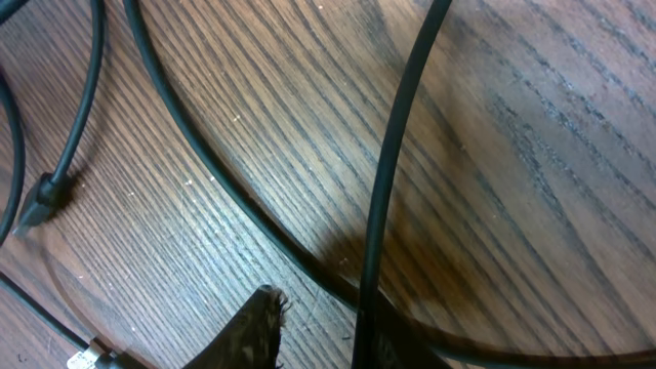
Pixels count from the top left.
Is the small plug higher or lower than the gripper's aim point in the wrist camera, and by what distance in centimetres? up: 0.9
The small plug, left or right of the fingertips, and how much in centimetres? left: 11.3
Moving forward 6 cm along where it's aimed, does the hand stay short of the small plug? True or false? false
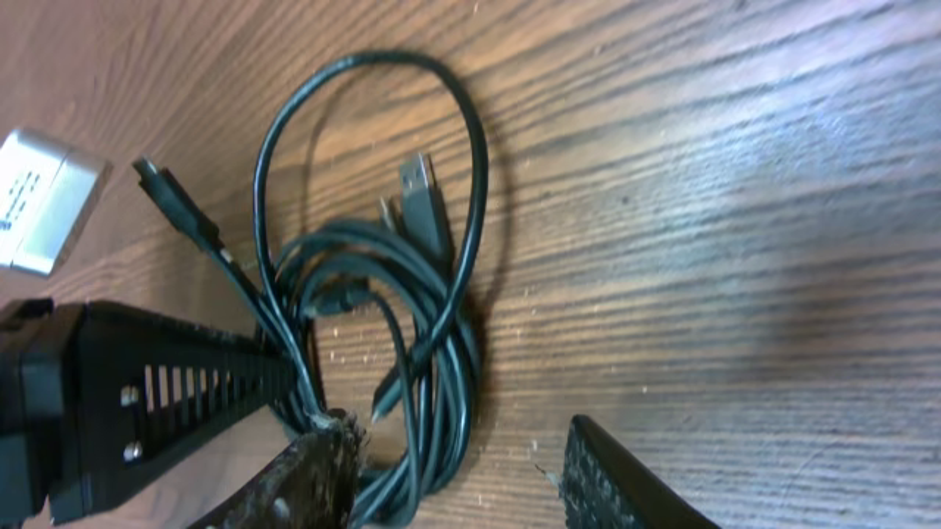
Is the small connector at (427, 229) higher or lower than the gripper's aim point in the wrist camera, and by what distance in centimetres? up: 1.0
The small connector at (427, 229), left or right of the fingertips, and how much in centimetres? left: 1.5
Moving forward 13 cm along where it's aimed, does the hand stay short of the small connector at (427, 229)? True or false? false
